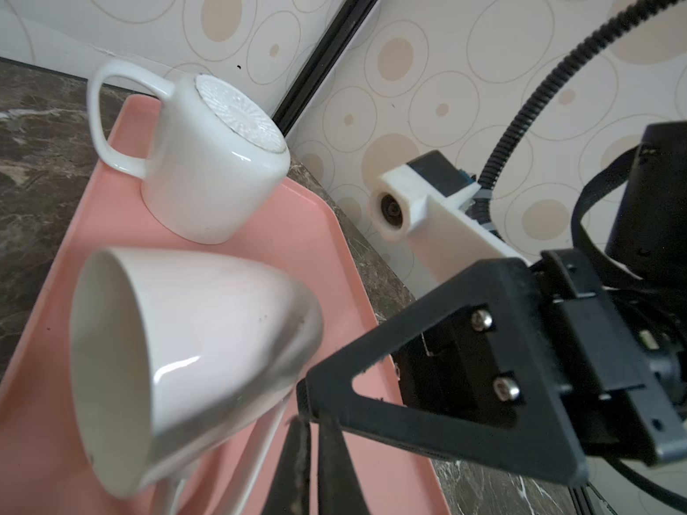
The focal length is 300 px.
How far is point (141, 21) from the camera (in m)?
0.305
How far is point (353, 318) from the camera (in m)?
0.315
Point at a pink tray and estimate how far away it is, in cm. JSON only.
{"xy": [28, 482], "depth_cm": 10.6}
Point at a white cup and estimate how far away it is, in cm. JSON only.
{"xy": [198, 330], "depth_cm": 8.7}
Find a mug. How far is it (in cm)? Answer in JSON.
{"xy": [216, 165], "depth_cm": 18.5}
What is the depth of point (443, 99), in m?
0.469
